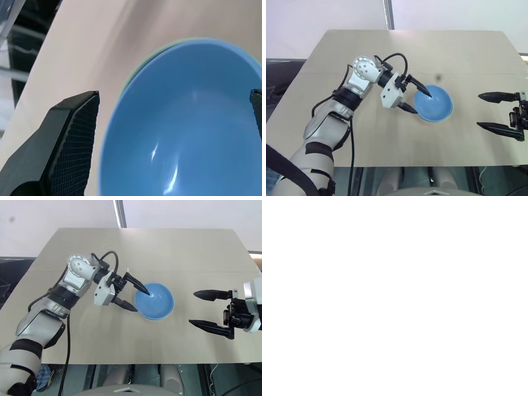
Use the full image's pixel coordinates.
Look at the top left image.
Seen from the camera, the surface at (169, 146) lies at a depth of 9.2 in.
The camera depth at the blue bowl at pixel (198, 143) is 8.8 in.
Measured from the camera, the surface at (156, 18) sits behind the surface at (78, 117) by 10.8 in.
In camera coordinates, the surface at (59, 173) has a depth of 2.7 in.
In this image, the depth of the surface at (65, 133) is roughly 2.9 in.
